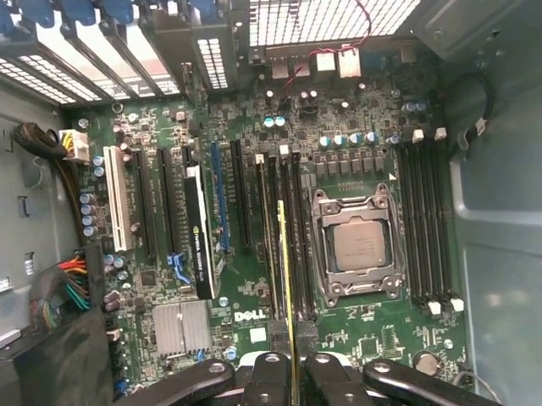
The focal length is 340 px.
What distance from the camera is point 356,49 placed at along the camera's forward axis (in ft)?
0.86

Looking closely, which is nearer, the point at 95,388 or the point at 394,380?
the point at 394,380

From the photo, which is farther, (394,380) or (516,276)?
(516,276)

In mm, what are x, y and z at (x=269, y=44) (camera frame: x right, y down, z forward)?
(0, -123, 251)

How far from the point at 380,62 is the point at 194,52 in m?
0.17

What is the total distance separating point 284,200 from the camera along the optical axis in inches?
11.34

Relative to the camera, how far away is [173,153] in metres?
0.29

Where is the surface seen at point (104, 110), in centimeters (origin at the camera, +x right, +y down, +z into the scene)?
(-14.0, -8.3, 28.3)

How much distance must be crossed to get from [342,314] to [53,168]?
0.879 ft

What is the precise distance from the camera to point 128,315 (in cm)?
28.7

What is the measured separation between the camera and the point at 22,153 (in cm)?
22.7

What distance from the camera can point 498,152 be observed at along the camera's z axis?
0.25 metres

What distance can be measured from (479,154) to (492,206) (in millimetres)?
43

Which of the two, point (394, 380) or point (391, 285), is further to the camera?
point (391, 285)

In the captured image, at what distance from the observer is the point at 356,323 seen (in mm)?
297

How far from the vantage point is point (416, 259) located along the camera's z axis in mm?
297

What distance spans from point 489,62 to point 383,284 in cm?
18.9

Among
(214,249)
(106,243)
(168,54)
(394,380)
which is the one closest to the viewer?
(394,380)

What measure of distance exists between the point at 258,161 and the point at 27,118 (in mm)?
169

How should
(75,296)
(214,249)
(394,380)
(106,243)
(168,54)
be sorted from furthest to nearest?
1. (106,243)
2. (75,296)
3. (214,249)
4. (168,54)
5. (394,380)

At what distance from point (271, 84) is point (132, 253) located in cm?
18.7

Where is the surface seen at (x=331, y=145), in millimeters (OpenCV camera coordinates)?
(54, -54, 293)

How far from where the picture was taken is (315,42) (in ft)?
0.84
